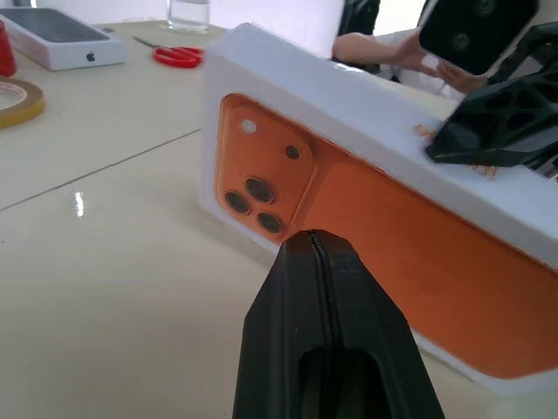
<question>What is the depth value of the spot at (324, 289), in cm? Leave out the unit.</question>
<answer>6.5</answer>
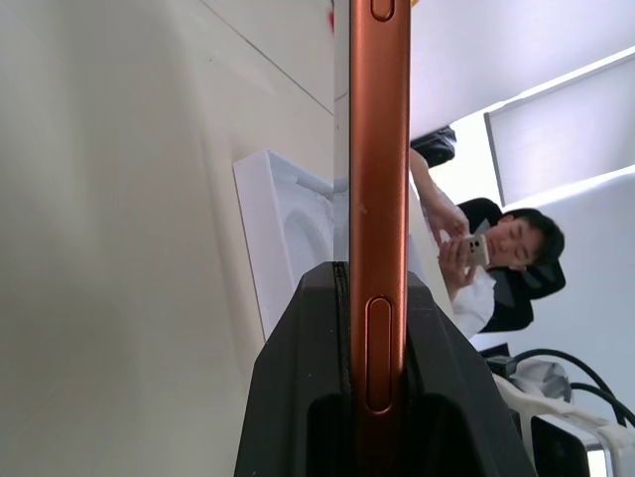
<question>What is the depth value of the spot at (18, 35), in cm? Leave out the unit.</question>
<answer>11.9</answer>
